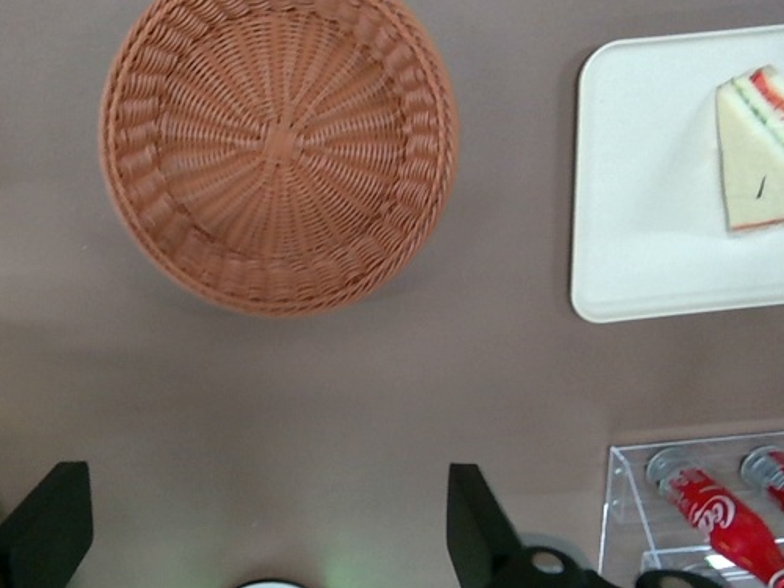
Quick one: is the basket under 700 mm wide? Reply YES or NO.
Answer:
YES
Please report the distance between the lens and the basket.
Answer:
The camera is 534 mm from the basket.
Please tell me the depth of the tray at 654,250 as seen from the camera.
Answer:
Looks like 596 mm.
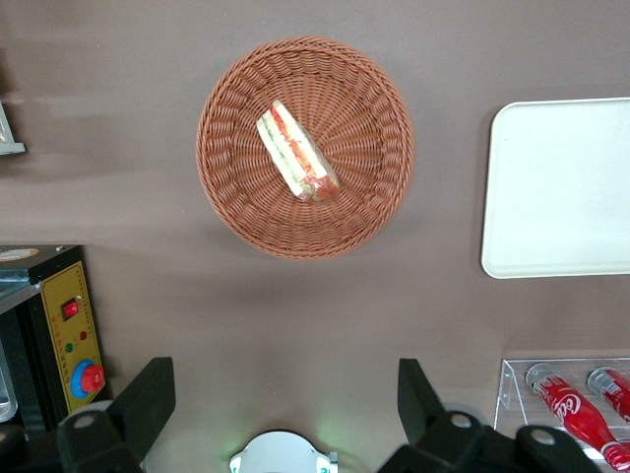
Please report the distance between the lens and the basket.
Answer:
The camera is 530 mm from the basket.
